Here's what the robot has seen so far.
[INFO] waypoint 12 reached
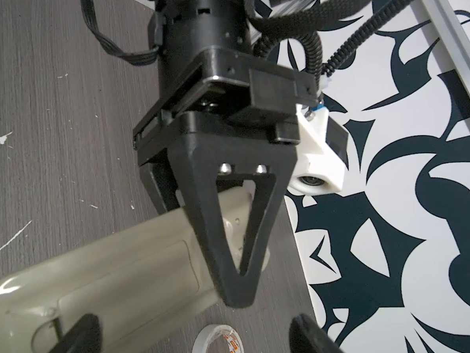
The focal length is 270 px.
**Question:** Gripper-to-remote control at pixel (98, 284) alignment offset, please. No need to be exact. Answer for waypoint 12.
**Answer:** You'd go 4 centimetres to the left and 1 centimetre up.

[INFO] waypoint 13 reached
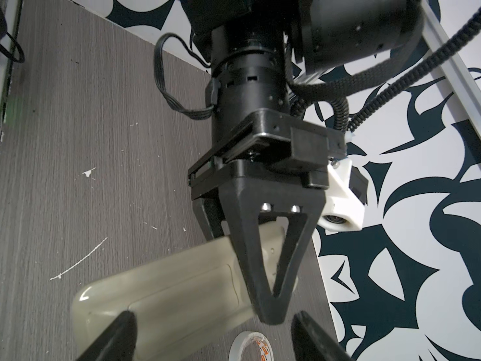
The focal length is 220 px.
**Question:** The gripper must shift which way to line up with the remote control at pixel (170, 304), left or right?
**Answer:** From what I can see, left.

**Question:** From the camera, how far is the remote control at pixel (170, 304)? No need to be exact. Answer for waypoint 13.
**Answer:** I'd say 11 centimetres.

